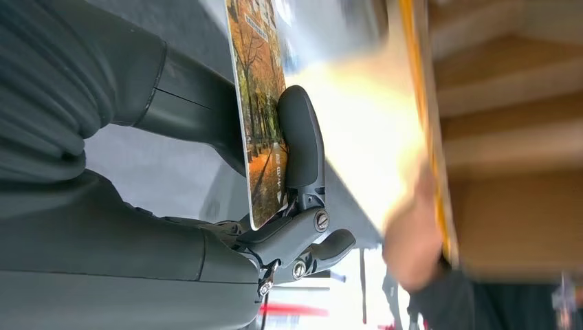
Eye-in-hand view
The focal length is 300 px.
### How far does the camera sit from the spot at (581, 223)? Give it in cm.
16.6

